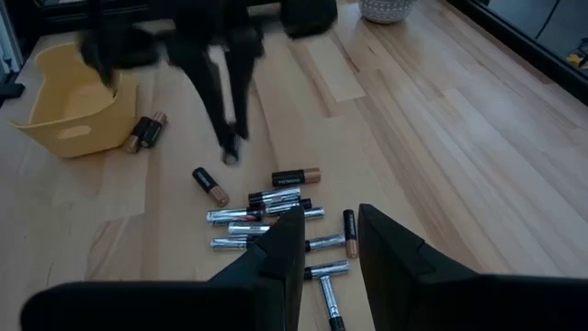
Q: Seen from the wrist camera, if the Duracell battery located at (209,185) were carried over to a box held by the gripper, which way would the Duracell battery located at (209,185) move, right or left?
(1) left
(2) right
A: 2
Q: If you counted objects on each side of the photo's vertical midline, which side's count, right or left, would include the black-and-copper battery located at (152,134)?
(1) right
(2) left
A: 2
Q: Which way in the image would the small dark cylindrical battery located at (347,212) need to slide to cover the Duracell battery located at (209,185), right or left?
(1) right
(2) left
A: 2
Q: If this photo were rotated a quarter turn clockwise, would the small dark cylindrical battery located at (347,212) end up below or above the black-and-copper battery located at (152,134)?
(1) above
(2) below
A: 2
